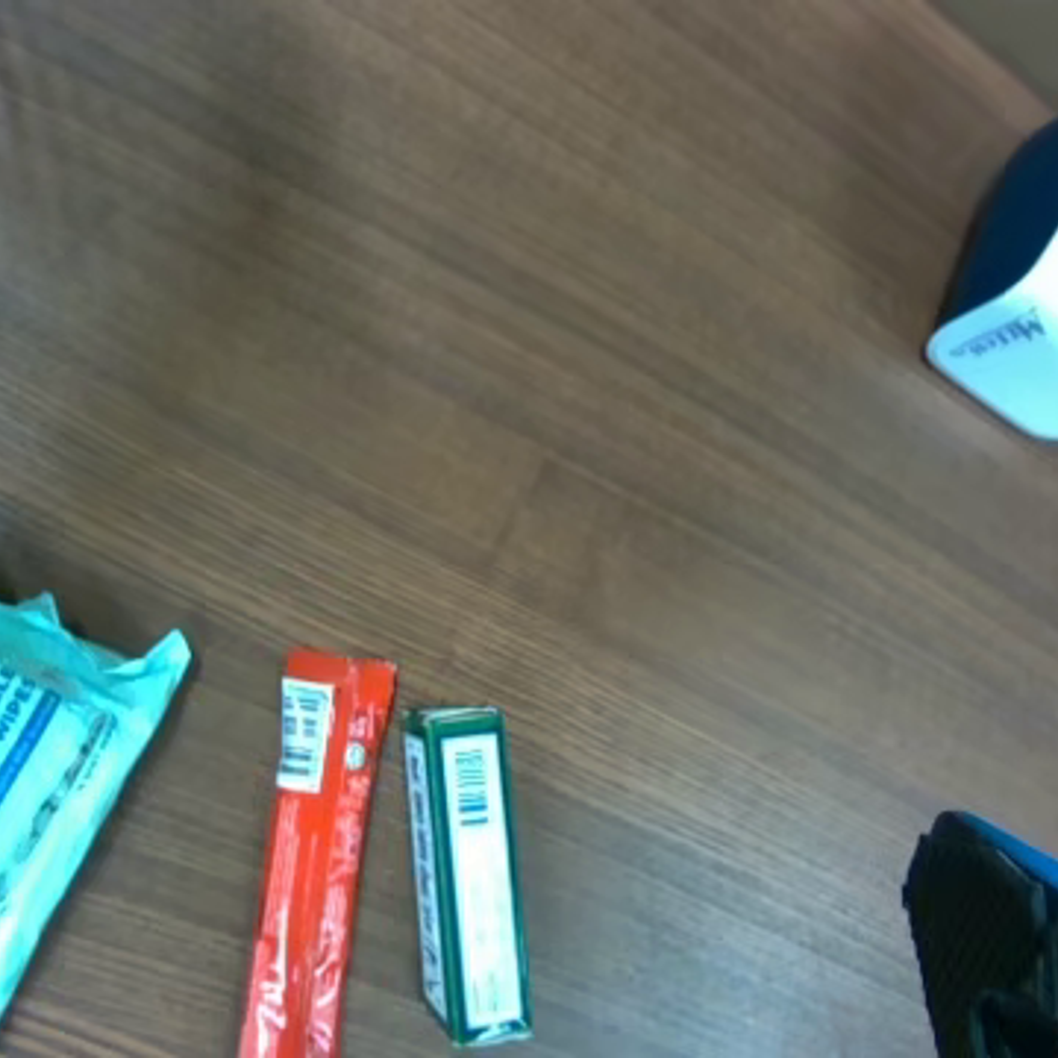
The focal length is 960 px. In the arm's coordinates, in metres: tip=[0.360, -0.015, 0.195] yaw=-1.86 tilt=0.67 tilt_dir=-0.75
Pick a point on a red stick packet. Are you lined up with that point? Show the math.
Red stick packet: at (339, 692)
Going straight down, the gripper lands at: (212, 725)
Error right in the image ≈ 0.037 m
Error up in the image ≈ 0.010 m
Image right, in the arm's axes = (cos(yaw), sin(yaw)) = (cos(-1.86), sin(-1.86)) = (-0.285, -0.958)
Image up, in the arm's axes = (-sin(yaw), cos(yaw)) = (0.958, -0.285)
Move = error right × image right + error up × image up = 0.037 × (-0.285, -0.958) + 0.010 × (0.958, -0.285) = (-0.001, -0.038) m
New position = tip + move = (0.360, -0.015) + (-0.001, -0.038) = (0.359, -0.053) m
Length of the move = √((-0.001)² + (-0.038)²) = 0.038 m
Lined up (within 0.02 m)? 0.038 ≥ 0.02, so no
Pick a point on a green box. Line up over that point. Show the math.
Green box: at (477, 980)
Going straight down, the gripper lands at: (212, 725)
Error right in the image ≈ 0.073 m
Error up in the image ≈ -0.071 m
Image right, in the arm's axes = (cos(yaw), sin(yaw)) = (cos(-1.86), sin(-1.86)) = (-0.285, -0.958)
Image up, in the arm's axes = (-sin(yaw), cos(yaw)) = (0.958, -0.285)
Move = error right × image right + error up × image up = 0.073 × (-0.285, -0.958) + (-0.071) × (0.958, -0.285) = (-0.089, -0.050) m
New position = tip + move = (0.360, -0.015) + (-0.089, -0.050) = (0.271, -0.065) m
Length of the move = √((-0.089)² + (-0.050)²) = 0.102 m
Lined up to begin with (within 0.02 m)? 0.102 ≥ 0.02, so no
